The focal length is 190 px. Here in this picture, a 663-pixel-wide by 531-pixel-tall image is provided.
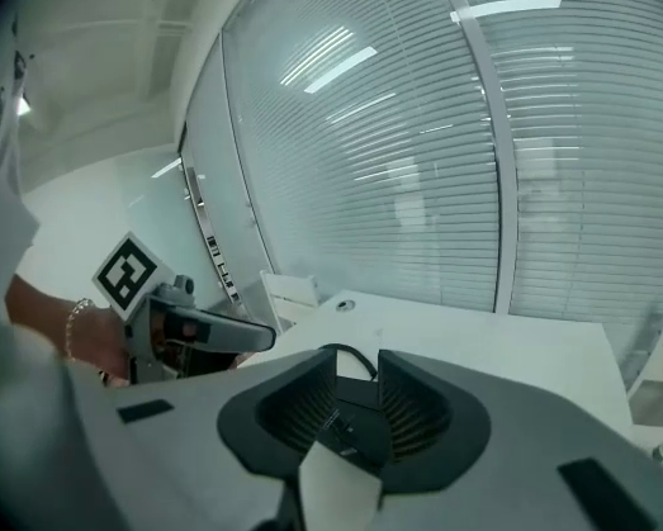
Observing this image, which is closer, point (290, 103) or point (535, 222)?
point (535, 222)

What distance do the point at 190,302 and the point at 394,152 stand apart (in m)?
0.53

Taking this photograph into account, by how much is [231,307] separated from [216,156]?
234.0 centimetres

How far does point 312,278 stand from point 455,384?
24.56 inches

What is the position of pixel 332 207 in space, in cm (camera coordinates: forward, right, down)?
(65.8, 0.2, -20.5)

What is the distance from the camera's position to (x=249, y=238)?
1.23 meters

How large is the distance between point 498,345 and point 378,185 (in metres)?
0.50

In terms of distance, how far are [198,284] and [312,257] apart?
2635 mm

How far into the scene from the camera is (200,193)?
68.79 inches

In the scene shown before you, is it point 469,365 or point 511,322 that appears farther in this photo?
point 511,322

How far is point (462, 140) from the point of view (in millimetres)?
317

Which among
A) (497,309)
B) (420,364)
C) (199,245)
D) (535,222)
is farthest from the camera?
(199,245)

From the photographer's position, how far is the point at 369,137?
1.521 ft

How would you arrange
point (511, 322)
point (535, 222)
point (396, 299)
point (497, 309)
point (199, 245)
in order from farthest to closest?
point (199, 245), point (396, 299), point (497, 309), point (511, 322), point (535, 222)

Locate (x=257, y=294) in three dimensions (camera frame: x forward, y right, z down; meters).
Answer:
(1.540, -0.603, 0.237)

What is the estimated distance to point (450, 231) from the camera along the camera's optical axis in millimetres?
423

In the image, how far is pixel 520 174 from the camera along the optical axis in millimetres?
254

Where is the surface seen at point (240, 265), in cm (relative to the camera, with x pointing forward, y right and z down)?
(156.6, -76.8, 0.2)

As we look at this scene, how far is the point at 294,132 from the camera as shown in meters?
0.64

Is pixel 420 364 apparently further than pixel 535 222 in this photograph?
No

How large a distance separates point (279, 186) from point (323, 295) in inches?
21.26

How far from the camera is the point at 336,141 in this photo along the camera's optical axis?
0.54 m

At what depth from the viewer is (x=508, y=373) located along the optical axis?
23.5 cm
